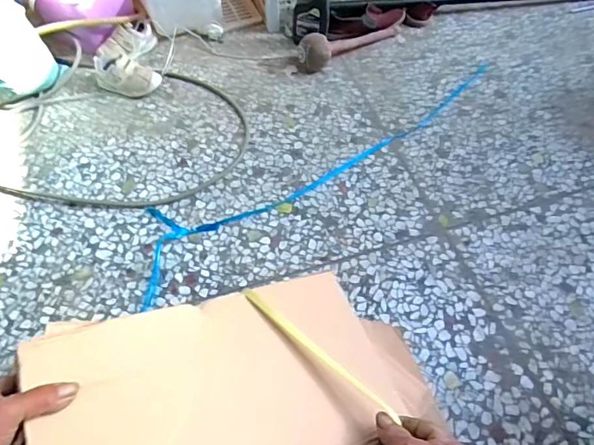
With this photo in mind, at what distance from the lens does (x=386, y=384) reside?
1.721 ft

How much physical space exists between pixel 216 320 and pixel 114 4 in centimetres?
91.2

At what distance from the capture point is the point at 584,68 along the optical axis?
3.819 ft

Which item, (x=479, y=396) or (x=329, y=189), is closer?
(x=479, y=396)

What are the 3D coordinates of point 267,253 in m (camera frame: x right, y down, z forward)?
(-0.054, 0.057, 0.842)

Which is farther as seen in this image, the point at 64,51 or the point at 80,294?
the point at 64,51

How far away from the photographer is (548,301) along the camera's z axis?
0.80 metres

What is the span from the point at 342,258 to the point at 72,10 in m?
0.82

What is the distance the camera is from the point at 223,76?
1.09 meters

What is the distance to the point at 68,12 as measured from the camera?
1.03 metres

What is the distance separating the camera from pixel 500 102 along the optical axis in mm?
1073

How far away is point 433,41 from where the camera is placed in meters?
1.19

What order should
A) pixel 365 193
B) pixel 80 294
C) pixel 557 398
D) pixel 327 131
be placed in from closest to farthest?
pixel 557 398 → pixel 80 294 → pixel 365 193 → pixel 327 131

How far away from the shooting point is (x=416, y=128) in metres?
1.02

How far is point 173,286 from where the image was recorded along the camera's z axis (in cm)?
80.2

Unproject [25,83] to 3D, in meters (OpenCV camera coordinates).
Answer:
(-0.586, -0.301, 0.986)

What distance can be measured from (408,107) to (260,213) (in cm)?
44.8

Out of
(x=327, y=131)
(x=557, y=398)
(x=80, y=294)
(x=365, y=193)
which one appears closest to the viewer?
(x=557, y=398)

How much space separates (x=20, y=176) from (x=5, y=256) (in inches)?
6.94

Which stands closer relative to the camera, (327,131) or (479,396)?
(479,396)

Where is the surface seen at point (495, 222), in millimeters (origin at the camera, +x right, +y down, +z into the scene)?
(387, 1, 892)

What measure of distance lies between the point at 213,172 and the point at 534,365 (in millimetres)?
679

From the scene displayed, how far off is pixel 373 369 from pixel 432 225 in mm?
429
